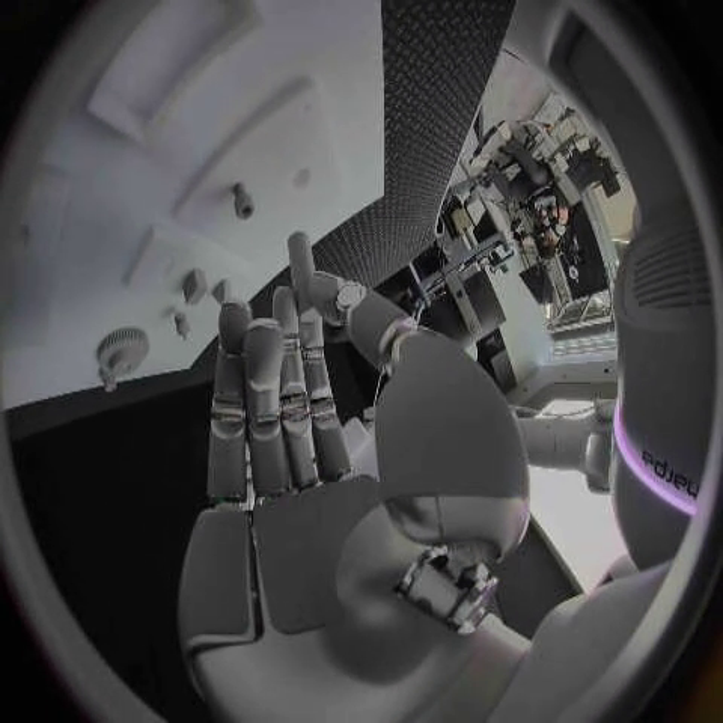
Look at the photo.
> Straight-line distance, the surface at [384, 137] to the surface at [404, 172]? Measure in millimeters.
about 71 millimeters
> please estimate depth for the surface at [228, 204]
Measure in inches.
about 4.4 inches
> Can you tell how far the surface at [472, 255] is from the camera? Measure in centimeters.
about 103.1 centimeters
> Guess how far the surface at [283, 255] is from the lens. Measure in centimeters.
about 22.0 centimeters
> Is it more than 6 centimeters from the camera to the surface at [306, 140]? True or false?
true
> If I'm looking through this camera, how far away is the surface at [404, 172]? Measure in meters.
about 0.202 meters
